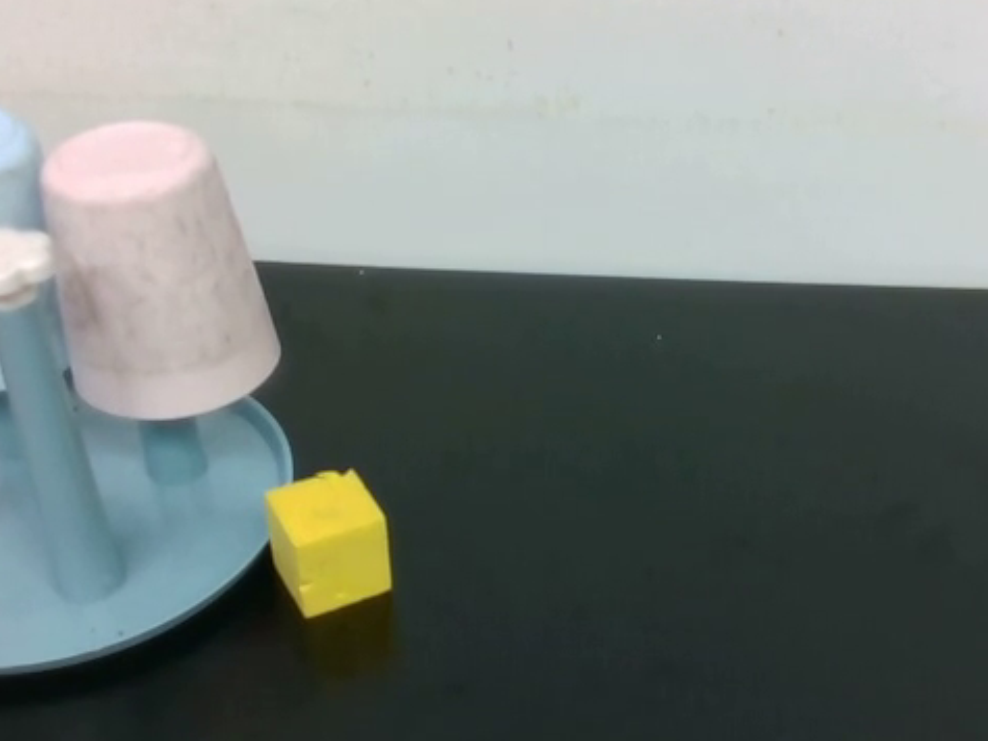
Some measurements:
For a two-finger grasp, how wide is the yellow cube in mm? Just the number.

38

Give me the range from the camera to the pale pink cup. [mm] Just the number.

365

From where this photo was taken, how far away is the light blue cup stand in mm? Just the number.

389

